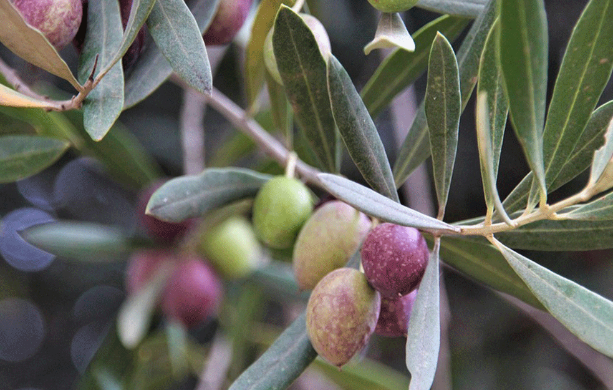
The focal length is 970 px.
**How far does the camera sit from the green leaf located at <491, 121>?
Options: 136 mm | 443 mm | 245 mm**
245 mm

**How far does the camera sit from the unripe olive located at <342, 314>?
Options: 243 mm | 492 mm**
243 mm

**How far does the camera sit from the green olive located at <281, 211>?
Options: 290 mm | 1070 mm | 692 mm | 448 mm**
290 mm

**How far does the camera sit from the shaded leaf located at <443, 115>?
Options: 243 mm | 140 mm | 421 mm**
243 mm

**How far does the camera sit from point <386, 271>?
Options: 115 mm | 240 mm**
240 mm

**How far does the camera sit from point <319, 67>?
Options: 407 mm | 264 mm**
264 mm

